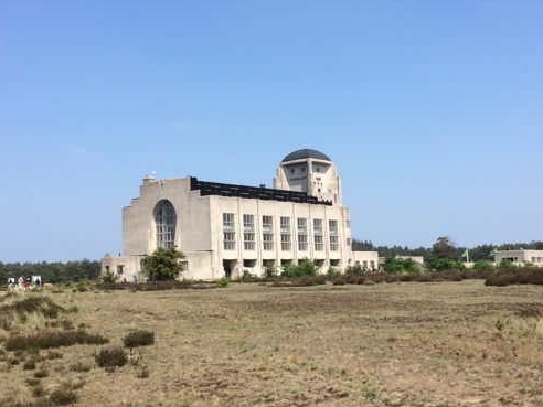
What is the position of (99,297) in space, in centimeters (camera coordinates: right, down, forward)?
(-1483, 816, 5216)

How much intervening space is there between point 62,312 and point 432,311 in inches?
817

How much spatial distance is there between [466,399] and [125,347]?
1253cm

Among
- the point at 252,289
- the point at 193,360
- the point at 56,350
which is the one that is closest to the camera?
the point at 193,360

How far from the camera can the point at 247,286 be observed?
249 ft

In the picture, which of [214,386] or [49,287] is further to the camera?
[49,287]

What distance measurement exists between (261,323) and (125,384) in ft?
42.3

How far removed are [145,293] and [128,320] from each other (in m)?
30.1

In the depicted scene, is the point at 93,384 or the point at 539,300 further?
the point at 539,300

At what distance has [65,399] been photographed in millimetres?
12883

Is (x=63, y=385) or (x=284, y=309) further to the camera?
(x=284, y=309)

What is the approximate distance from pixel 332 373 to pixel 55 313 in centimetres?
2217

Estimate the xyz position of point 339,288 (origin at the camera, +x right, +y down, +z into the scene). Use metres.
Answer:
(7.01, 8.83, 62.31)

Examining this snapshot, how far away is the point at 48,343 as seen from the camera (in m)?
21.5

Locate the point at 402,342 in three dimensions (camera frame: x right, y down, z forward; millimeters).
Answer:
(4220, 4503, 19470)

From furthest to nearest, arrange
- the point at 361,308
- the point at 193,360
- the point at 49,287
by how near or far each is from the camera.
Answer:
1. the point at 49,287
2. the point at 361,308
3. the point at 193,360

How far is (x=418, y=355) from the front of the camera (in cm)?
1689

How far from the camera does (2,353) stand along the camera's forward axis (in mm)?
19816

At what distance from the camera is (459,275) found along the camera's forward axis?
7747 centimetres

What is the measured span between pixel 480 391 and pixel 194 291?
171 feet

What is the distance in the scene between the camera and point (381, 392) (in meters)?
12.6

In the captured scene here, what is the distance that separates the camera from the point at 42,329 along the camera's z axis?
86.0ft

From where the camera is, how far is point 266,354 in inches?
700
